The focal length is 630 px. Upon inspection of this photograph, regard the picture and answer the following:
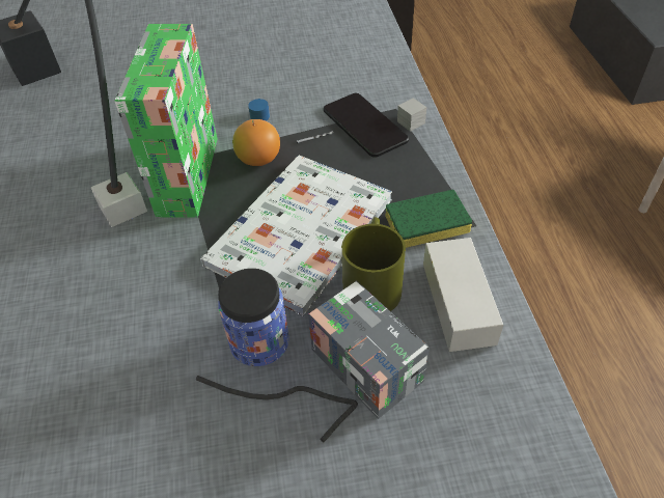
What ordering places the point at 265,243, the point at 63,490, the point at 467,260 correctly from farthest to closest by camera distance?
the point at 265,243 > the point at 467,260 > the point at 63,490

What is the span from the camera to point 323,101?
109.4 centimetres

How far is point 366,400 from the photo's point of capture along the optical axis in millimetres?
705

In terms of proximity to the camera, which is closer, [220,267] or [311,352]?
[311,352]

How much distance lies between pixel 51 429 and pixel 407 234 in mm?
494

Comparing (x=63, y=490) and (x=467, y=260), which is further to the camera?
(x=467, y=260)

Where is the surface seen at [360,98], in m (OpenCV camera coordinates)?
(0.049, -0.259, 1.082)

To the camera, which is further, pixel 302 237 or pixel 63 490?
pixel 302 237

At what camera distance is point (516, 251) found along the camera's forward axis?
203.3cm

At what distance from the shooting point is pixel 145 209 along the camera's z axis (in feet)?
3.034

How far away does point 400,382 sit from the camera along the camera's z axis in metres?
0.684

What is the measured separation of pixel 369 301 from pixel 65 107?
71.0cm

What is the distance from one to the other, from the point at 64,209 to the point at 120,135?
0.176m

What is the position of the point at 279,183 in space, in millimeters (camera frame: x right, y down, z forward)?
(-78, -98, 937)

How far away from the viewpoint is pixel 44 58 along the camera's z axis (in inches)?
44.88

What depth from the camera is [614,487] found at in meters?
1.538

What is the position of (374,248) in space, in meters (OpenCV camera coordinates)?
(0.054, -0.001, 0.810)

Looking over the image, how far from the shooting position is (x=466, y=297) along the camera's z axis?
0.757 metres

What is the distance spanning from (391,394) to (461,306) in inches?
5.52

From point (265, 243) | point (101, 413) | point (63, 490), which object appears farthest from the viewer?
point (265, 243)

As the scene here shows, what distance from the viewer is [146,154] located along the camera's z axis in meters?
0.830

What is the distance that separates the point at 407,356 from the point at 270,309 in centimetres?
15.6

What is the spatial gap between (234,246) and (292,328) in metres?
0.148
